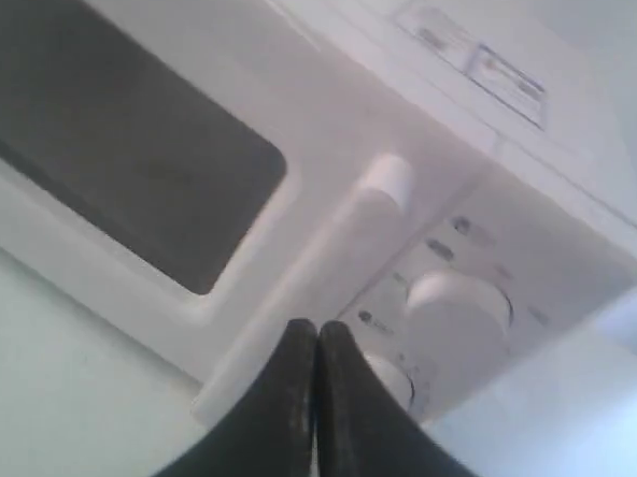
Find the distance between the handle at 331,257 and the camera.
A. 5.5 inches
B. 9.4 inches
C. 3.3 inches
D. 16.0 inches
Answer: B.
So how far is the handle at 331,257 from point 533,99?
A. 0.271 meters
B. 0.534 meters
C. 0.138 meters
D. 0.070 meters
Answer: C.
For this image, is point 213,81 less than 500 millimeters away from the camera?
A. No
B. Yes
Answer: B.
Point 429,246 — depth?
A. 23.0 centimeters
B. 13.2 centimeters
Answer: A.
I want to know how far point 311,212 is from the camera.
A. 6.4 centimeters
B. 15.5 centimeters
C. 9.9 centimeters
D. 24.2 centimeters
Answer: D.
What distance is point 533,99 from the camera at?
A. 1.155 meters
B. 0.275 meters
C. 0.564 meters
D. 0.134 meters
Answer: B.
